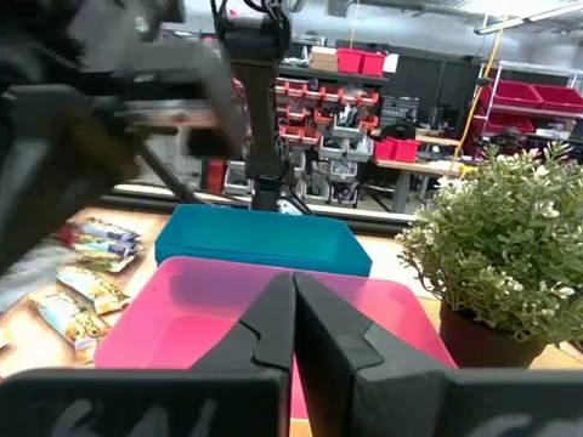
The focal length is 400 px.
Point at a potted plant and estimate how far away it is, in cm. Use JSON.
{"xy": [524, 248], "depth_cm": 28.3}
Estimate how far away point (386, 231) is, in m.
0.79
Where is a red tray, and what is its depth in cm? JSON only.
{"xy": [227, 308], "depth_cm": 44.7}
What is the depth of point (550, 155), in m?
0.30
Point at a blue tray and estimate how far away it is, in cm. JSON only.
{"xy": [262, 238], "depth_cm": 62.2}
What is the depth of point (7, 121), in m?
0.17
